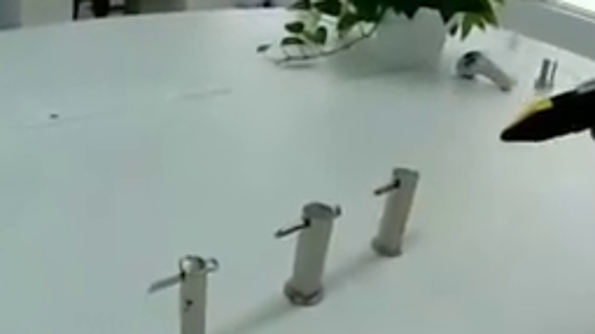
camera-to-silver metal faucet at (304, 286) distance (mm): 302
